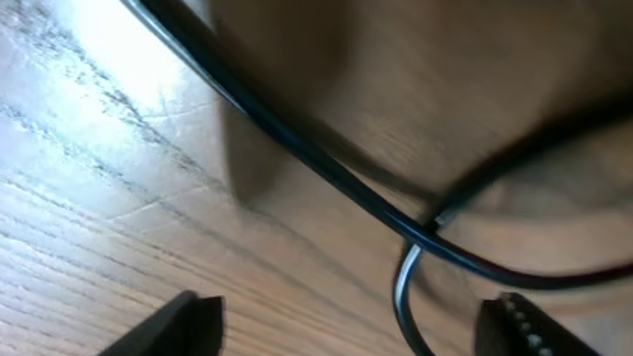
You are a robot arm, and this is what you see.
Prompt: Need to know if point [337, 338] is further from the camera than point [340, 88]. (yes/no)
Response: Yes.

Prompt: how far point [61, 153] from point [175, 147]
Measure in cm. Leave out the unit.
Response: 2.2

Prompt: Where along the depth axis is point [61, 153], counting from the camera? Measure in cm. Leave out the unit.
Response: 9.8

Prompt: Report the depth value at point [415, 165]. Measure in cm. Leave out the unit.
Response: 10.3

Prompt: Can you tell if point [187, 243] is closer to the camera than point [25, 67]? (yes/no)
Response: No.

